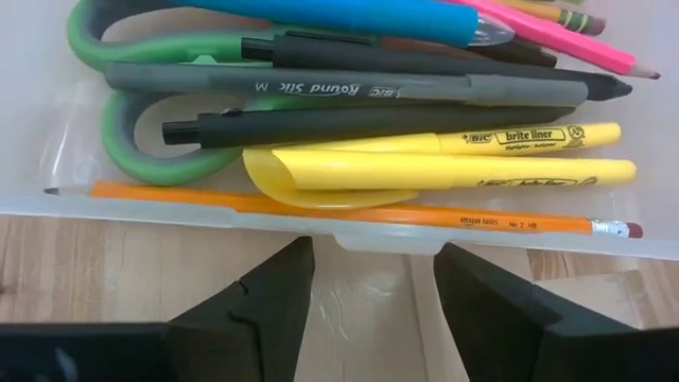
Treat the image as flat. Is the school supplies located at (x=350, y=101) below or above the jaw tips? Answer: The school supplies located at (x=350, y=101) appears above the jaw tips in the image.
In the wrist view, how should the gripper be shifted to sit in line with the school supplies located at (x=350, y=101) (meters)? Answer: Translate 0.007 m to the left and 0.045 m up.
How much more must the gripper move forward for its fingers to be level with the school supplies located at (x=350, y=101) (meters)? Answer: 0.014 m forward.
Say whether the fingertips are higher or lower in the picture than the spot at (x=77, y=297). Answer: The fingertips are higher in the picture.
